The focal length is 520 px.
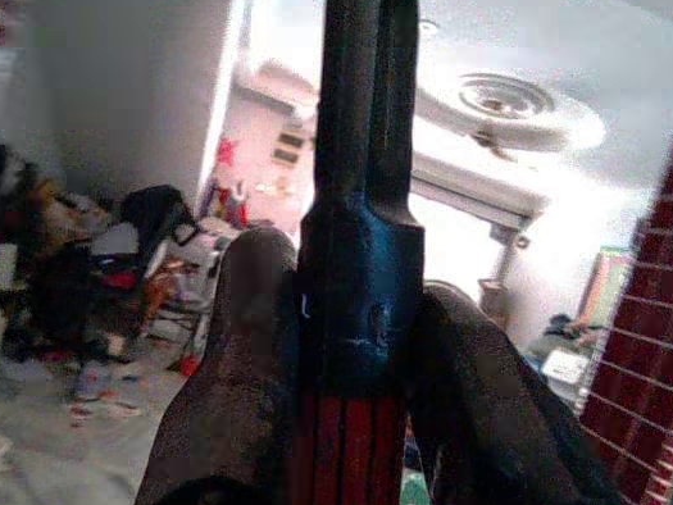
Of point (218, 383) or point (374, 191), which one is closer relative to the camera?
point (218, 383)

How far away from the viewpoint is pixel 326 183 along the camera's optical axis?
0.082 meters

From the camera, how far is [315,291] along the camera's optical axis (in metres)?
0.082

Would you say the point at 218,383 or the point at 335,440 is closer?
the point at 218,383

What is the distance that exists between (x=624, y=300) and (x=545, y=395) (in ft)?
2.715

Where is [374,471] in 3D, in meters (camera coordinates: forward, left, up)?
(0.091, -0.007, -0.039)

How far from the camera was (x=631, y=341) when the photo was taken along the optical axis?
747mm

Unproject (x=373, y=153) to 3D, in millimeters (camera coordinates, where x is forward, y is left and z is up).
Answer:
(82, -6, 15)

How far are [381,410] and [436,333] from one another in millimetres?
18

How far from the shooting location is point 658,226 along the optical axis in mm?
794

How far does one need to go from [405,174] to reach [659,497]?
72.6 centimetres

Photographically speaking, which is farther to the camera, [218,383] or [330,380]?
[330,380]

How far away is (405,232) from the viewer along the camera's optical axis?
0.270 feet

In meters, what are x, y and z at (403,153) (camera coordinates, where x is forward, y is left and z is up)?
(0.084, -0.010, 0.016)

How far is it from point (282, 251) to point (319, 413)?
1.10 inches

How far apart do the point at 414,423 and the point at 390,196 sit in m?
0.037

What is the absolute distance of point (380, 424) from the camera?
0.292 ft

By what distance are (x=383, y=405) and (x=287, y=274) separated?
28 mm

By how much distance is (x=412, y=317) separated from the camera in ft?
0.283

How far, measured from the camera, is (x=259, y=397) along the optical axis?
0.197ft

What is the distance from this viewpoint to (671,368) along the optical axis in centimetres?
67.4
